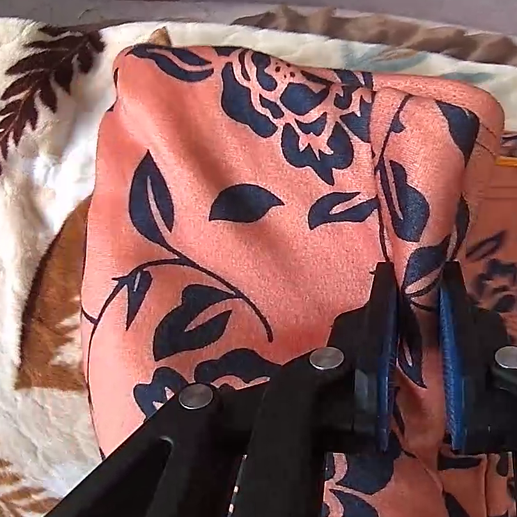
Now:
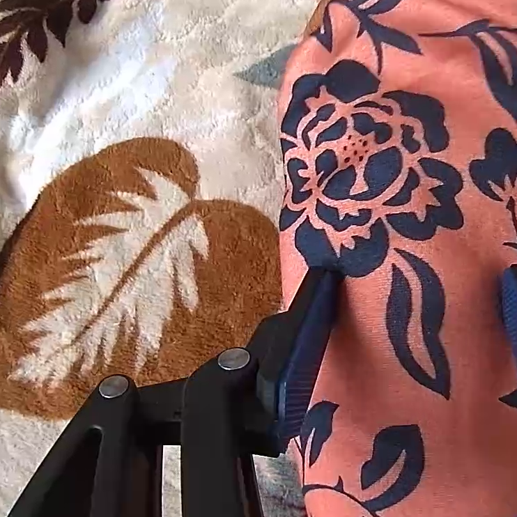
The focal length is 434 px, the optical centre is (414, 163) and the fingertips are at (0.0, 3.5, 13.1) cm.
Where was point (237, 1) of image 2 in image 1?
[210, 44]
